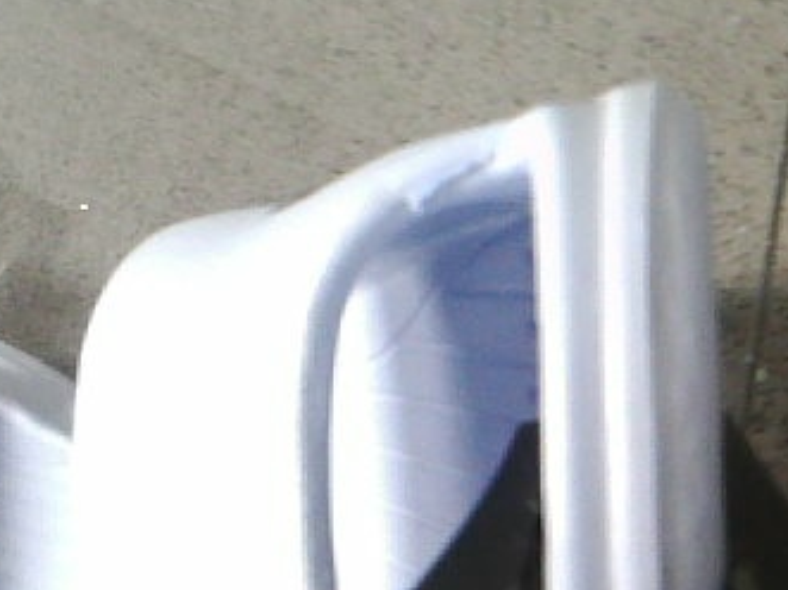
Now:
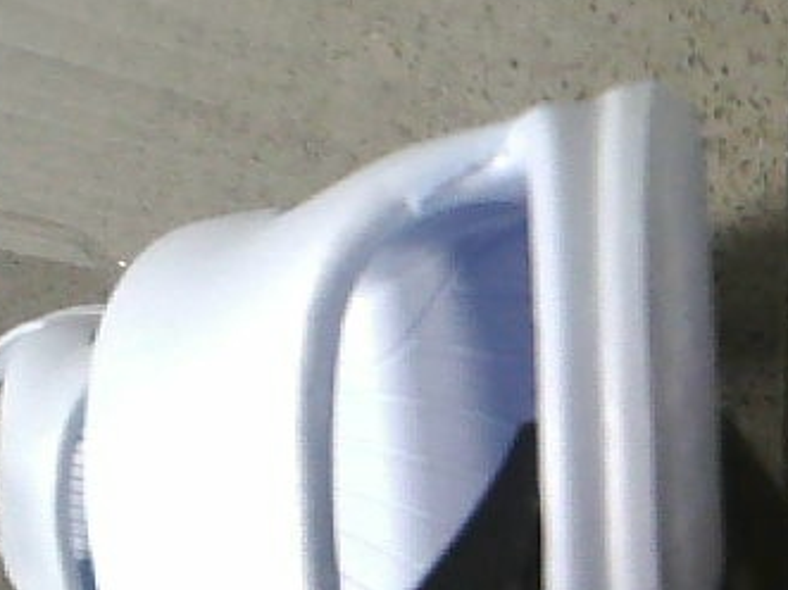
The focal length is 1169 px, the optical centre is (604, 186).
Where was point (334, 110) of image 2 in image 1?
[331, 104]
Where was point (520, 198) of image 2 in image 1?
moved
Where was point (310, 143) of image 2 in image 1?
[303, 131]
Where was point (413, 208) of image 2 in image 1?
moved
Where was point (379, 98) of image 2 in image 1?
[379, 103]
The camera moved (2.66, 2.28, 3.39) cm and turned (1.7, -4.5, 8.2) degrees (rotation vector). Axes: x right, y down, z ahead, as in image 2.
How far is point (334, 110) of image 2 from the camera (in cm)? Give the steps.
Match in image 1: (331, 104)
Lens distortion: small
With the camera's turn undone = (331, 104) rotated by (-1.7, 4.5, -8.2) degrees = (420, 172)
Parallax in x = 420 - 334 = 86 px
Pixels from centre = 420 - 604 = -184 px
Depth = (focal length · move right - pixels from centre · move ahead) / parallax = (1169 · 2.66 - (-184) · 3.39) / 86 = (3109.54 - (-623.76)) / 86 = 3733.3 / 86 = 43.4 cm
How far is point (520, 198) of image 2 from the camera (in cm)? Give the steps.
Match in image 1: it moved, so can't triangulate
Estimated depth ≈ 11.5 cm
